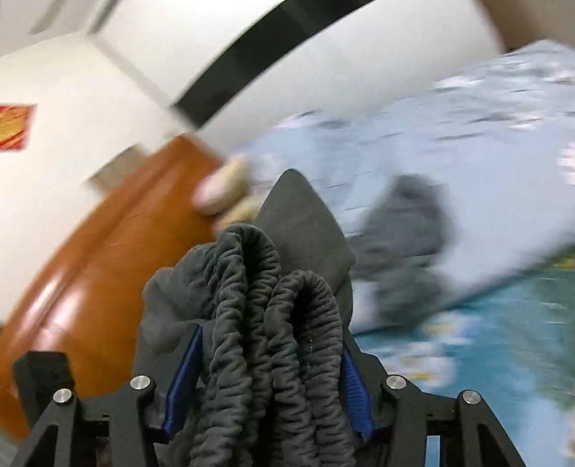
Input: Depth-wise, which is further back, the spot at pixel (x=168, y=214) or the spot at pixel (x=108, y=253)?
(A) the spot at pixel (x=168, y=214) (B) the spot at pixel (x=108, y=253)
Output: A
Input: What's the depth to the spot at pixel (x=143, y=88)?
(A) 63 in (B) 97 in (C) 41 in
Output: A
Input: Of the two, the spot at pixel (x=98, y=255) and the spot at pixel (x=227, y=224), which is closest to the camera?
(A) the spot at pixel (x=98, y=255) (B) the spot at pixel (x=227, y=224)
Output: A
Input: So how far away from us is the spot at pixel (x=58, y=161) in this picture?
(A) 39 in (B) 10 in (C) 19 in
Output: A
